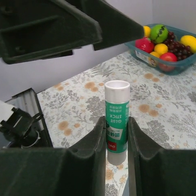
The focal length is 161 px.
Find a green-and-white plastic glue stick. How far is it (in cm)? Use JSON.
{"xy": [117, 112], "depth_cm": 12.1}
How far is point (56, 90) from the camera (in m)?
0.73
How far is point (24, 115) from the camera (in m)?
0.48
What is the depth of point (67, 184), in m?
0.03
